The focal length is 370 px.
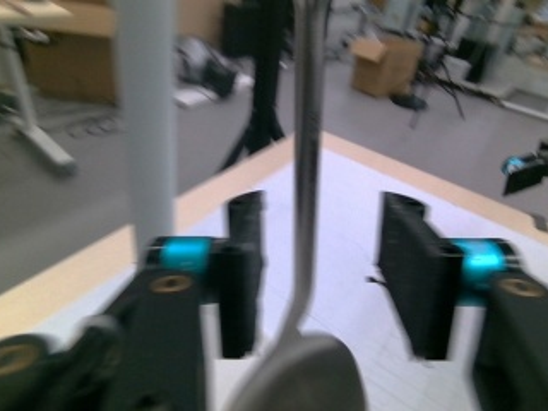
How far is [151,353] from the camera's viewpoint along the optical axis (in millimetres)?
51

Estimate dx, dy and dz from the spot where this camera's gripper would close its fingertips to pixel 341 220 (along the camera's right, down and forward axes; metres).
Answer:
(0.081, 0.013, 0.401)

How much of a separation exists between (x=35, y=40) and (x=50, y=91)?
1.604 ft

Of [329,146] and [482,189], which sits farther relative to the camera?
[482,189]

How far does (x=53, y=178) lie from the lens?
4.958ft

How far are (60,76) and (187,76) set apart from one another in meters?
0.68

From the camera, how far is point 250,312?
0.08 metres

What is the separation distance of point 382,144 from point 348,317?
191.8 centimetres

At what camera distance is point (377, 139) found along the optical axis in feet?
7.24

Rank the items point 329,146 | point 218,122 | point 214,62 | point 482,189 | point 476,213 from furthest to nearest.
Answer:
point 214,62 > point 218,122 > point 482,189 > point 329,146 > point 476,213

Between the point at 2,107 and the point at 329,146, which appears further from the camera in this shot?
the point at 2,107

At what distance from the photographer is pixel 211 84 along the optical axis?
91.97 inches

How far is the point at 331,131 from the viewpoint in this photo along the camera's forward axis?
7.293 ft

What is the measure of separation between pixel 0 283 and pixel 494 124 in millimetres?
3021

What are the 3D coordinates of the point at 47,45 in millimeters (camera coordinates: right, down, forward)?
(-1138, -805, 1892)

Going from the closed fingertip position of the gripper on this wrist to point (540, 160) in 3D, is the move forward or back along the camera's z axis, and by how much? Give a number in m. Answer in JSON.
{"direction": "forward", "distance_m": 0.171}

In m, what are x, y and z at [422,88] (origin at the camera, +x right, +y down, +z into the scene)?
(1.191, -0.943, 2.938)

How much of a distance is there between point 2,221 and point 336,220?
50.46 inches

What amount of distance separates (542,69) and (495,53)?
507 millimetres

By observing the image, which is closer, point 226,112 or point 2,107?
point 2,107

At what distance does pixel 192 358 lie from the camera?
5.1 cm

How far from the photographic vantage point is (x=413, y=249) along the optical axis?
0.275ft

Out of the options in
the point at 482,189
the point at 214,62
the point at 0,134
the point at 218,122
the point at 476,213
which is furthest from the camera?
the point at 214,62

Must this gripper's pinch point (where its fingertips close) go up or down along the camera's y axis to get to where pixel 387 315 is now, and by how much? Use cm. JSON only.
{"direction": "down", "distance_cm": 11.0}

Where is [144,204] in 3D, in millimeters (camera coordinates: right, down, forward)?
(-58, 0, 169)

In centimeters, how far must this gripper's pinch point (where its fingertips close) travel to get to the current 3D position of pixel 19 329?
34.5

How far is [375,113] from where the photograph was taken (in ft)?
8.31
